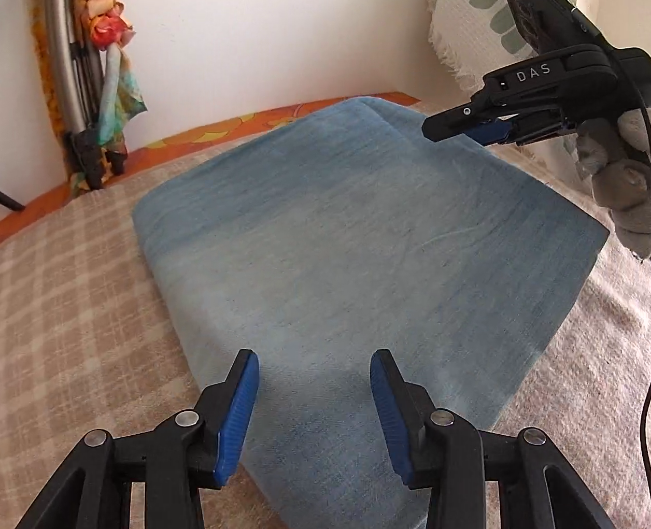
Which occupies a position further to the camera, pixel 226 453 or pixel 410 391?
pixel 410 391

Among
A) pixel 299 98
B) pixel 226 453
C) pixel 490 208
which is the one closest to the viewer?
pixel 226 453

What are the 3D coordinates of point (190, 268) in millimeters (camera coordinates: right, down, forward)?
(-74, 2, 166)

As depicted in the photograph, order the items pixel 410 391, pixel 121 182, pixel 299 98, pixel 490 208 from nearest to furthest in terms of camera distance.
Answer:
pixel 410 391, pixel 490 208, pixel 121 182, pixel 299 98

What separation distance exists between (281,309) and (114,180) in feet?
0.904

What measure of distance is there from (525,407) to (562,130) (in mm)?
186

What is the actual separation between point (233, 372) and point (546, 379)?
18.0 cm

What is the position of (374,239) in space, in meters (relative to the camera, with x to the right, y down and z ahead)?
(0.028, -0.014, 0.177)

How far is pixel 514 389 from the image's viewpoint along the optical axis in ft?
0.383

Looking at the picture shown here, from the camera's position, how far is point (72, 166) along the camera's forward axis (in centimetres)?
24.9

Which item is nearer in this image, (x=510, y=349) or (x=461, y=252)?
(x=510, y=349)

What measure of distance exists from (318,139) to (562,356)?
233mm

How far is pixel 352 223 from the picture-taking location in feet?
0.606

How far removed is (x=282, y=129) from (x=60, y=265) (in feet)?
0.709

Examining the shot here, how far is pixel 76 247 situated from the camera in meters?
0.210

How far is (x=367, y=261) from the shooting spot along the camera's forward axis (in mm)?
168

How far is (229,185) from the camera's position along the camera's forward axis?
0.206 m

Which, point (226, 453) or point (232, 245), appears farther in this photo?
point (232, 245)

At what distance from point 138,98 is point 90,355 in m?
0.267

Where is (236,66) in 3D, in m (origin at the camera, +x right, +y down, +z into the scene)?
(-0.114, -0.261, 0.348)

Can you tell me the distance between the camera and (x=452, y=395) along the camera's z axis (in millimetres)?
119

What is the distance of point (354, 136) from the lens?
0.752 feet

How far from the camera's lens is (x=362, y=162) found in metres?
0.214
